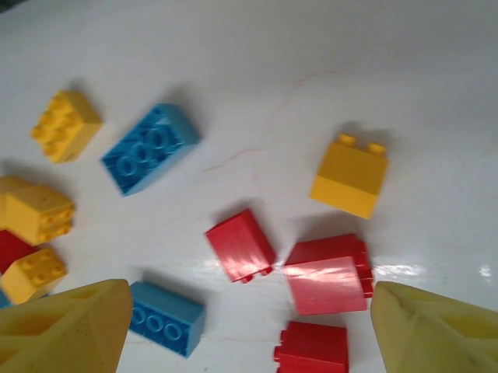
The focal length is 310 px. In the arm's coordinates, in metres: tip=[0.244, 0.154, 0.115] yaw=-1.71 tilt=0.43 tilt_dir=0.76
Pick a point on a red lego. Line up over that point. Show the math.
Red lego: pixel (327, 271)
Spot straight below the gripper: (308, 209)
Error right in the image: about 0.016 m
Error up in the image: about -0.024 m
Image right, in the arm's axes = (cos(yaw), sin(yaw)) = (cos(-1.71), sin(-1.71)) = (-0.139, -0.990)
Image up, in the arm's axes = (-sin(yaw), cos(yaw)) = (0.990, -0.139)
Move = error right * image right + error up * image up = 0.016 * (-0.139, -0.990) + (-0.024) * (0.990, -0.139) = (-0.026, -0.013) m
Target = tip + move = (0.244, 0.154) + (-0.026, -0.013) = (0.218, 0.141) m
Length of the move = sqrt((-0.026)^2 + (-0.013)^2) = 0.029 m
Lined up to begin with (within 0.02 m)? 0.029 >= 0.02, so no
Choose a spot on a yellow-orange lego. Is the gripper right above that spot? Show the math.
Yellow-orange lego: pixel (352, 172)
Spot straight below the gripper: (308, 209)
Error right in the image: about 0.024 m
Error up in the image: about 0.029 m
Image right, in the arm's axes = (cos(yaw), sin(yaw)) = (cos(-1.71), sin(-1.71)) = (-0.139, -0.990)
Image up, in the arm's axes = (-sin(yaw), cos(yaw)) = (0.990, -0.139)
Move = error right * image right + error up * image up = 0.024 * (-0.139, -0.990) + 0.029 * (0.990, -0.139) = (0.025, -0.028) m
Target = tip + move = (0.244, 0.154) + (0.025, -0.028) = (0.269, 0.126) m
Length of the move = sqrt(0.025^2 + (-0.028)^2) = 0.038 m
Lined up (within 0.02 m)? 0.038 >= 0.02, so no
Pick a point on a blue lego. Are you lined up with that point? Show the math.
Blue lego: pixel (161, 139)
Spot straight below the gripper: (308, 209)
Error right in the image: about -0.093 m
Error up in the image: about 0.043 m
Image right, in the arm's axes = (cos(yaw), sin(yaw)) = (cos(-1.71), sin(-1.71)) = (-0.139, -0.990)
Image up, in the arm's axes = (-sin(yaw), cos(yaw)) = (0.990, -0.139)
Move = error right * image right + error up * image up = -0.093 * (-0.139, -0.990) + 0.043 * (0.990, -0.139) = (0.055, 0.086) m
Target = tip + move = (0.244, 0.154) + (0.055, 0.086) = (0.299, 0.240) m
Length of the move = sqrt(0.055^2 + 0.086^2) = 0.102 m
Lined up (within 0.02 m)? 0.102 >= 0.02, so no
